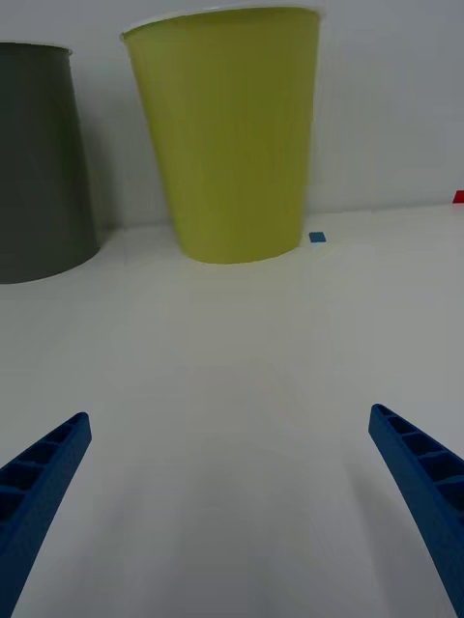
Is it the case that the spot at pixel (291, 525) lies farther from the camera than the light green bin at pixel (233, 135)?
no
